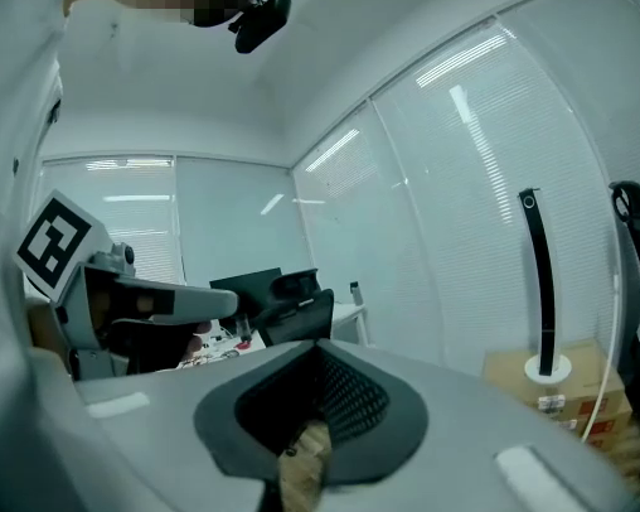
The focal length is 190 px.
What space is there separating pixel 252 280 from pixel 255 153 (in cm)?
139.2

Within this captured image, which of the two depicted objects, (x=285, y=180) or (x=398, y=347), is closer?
(x=398, y=347)

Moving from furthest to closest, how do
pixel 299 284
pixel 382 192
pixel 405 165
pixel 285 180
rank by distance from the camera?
pixel 285 180 → pixel 382 192 → pixel 405 165 → pixel 299 284

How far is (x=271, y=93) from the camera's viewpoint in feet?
7.183

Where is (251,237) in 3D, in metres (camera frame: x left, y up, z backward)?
(0.642, 0.168, -1.715)

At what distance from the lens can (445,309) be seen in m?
1.140

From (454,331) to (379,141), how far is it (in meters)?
1.473

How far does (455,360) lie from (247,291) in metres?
1.605

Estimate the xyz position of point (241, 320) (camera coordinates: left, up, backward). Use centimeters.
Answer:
(57.4, -48.0, -130.8)

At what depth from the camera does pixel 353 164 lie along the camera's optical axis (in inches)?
60.02

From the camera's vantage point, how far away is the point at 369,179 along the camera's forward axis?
1.437 metres

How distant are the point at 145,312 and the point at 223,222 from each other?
167.1cm

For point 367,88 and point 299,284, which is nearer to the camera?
point 299,284

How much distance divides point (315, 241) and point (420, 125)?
140.3 cm

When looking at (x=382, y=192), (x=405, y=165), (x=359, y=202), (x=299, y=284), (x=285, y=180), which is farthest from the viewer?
(x=285, y=180)

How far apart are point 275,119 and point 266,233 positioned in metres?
1.625

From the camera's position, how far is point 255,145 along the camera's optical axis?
187.6 cm

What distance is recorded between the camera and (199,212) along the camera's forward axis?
1.444 metres

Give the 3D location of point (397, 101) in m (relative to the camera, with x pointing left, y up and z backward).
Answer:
(-0.586, 1.142, -1.122)

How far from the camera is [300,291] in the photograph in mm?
1029

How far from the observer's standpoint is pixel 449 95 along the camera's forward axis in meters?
0.861

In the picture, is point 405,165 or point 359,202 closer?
point 405,165

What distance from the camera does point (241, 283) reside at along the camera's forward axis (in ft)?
4.588
